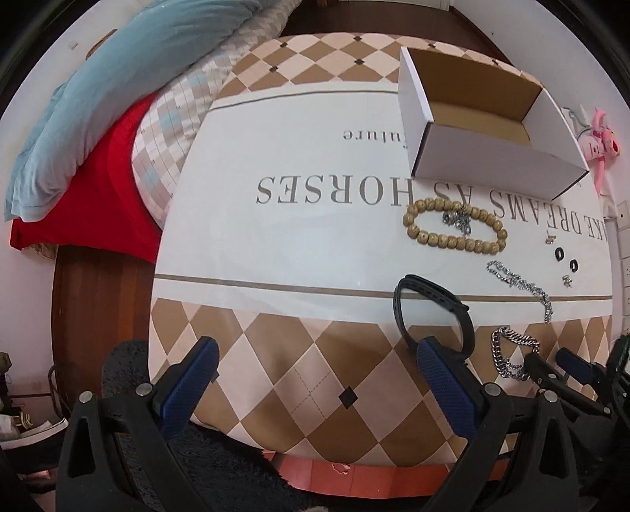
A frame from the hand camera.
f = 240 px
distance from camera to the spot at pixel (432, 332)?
0.168 metres.

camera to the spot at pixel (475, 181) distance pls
Roughly 0.178 metres from the viewpoint.

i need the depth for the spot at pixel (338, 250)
Roughly 0.192 metres from the viewpoint.

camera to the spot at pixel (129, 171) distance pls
I'd say 0.231 metres.

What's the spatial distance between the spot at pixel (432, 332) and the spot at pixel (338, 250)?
It comes to 0.100 metres.

